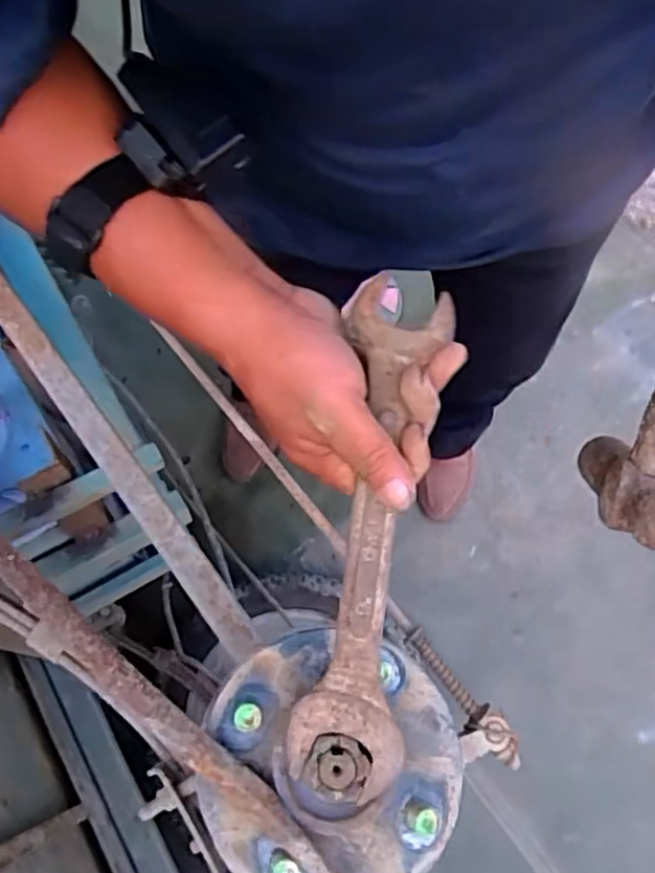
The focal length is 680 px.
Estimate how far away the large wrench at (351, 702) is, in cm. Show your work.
Opposite edges: (392, 276), (321, 798)
Physical size across the line of sight ≈ 26.7 cm
Apparent size = √((392 − 321)² + (798 − 276)²) = 527 px
Depth = focal length × physical size / apparent size = 680 × 26.7 / 527 = 34.5 cm
